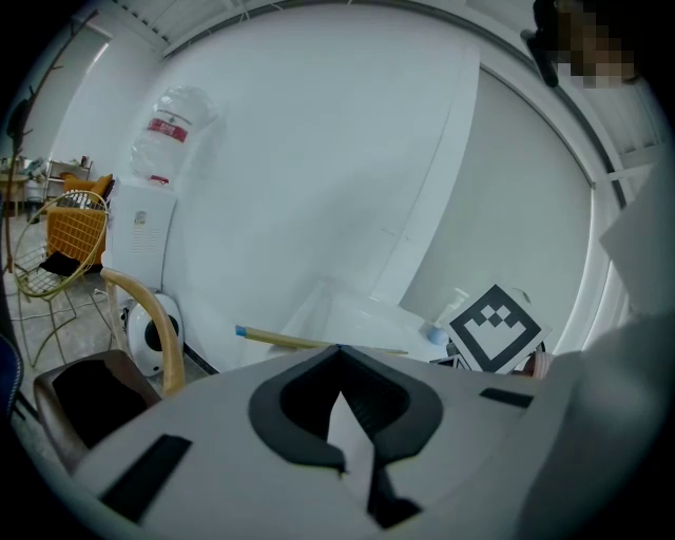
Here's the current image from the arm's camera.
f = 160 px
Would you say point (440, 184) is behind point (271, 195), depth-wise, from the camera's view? No
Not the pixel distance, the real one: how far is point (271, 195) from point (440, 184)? Approximately 545 mm
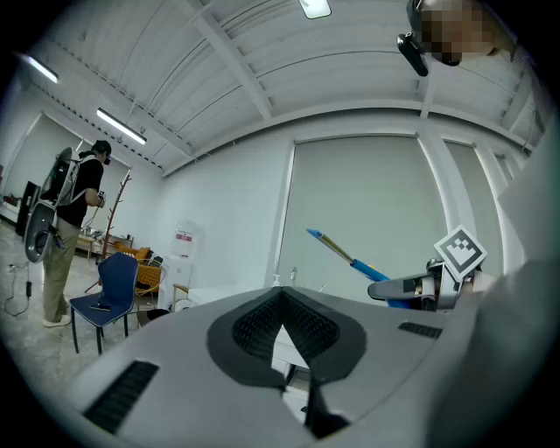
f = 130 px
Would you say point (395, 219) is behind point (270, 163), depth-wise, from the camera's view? No
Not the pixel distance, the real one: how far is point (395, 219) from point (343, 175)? Approximately 629 mm
